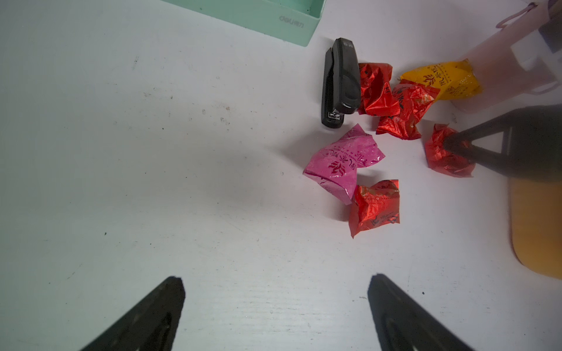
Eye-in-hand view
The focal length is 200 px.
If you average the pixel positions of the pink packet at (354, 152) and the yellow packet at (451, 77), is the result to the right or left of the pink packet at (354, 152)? right
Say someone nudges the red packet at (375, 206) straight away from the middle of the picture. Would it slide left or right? right
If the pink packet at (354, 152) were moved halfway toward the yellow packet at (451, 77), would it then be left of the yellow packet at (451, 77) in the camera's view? yes
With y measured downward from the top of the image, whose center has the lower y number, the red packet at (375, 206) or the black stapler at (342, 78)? the black stapler
